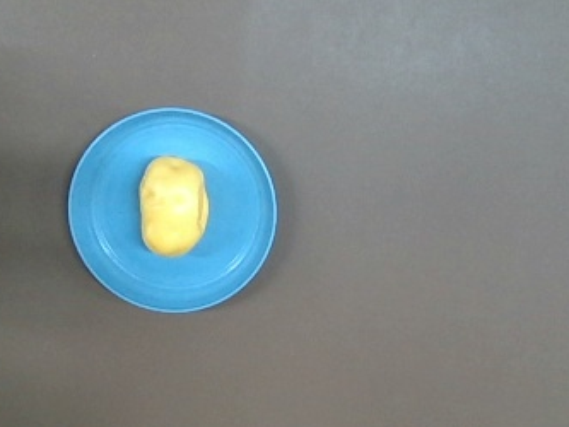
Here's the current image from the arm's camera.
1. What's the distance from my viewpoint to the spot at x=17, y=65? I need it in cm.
62.9 centimetres.
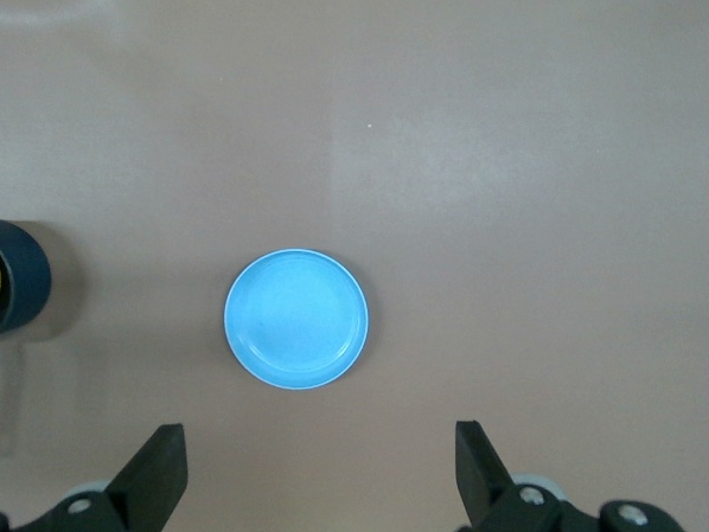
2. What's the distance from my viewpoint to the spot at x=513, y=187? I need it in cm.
63.5 centimetres.
